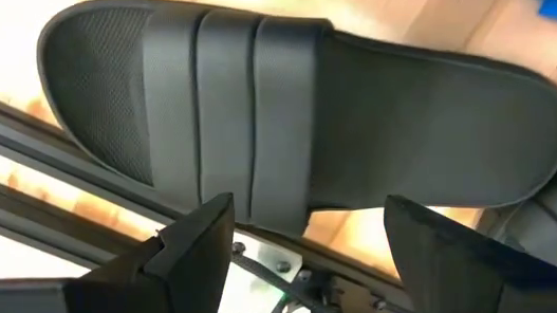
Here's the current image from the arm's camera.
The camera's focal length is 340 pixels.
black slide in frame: True
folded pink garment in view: False
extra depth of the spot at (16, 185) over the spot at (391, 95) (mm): 37
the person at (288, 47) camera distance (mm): Not in frame
